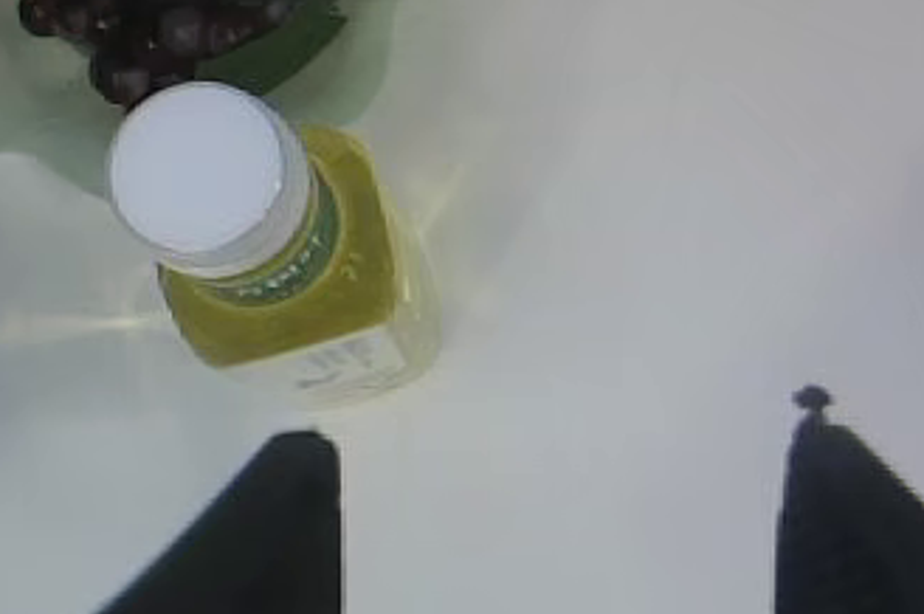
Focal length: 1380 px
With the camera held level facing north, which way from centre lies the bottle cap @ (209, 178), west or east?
West
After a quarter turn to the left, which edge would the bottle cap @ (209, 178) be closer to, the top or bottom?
Bottom
